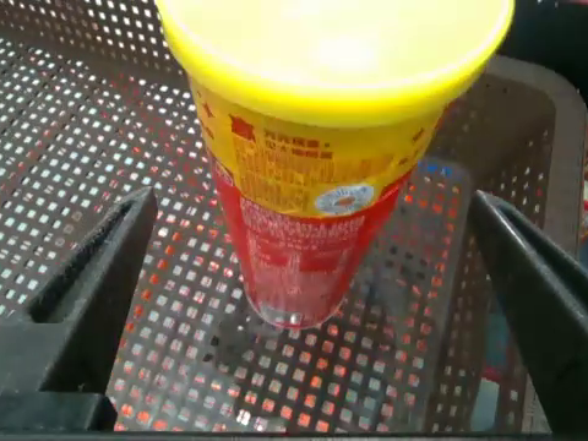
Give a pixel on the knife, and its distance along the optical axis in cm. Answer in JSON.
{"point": null, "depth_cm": null}
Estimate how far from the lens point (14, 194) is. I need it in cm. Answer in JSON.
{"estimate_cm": 28.1}
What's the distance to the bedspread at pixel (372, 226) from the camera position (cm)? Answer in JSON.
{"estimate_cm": null}
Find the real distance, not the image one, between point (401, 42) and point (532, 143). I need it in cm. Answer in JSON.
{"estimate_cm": 22.3}
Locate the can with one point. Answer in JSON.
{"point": [316, 159]}
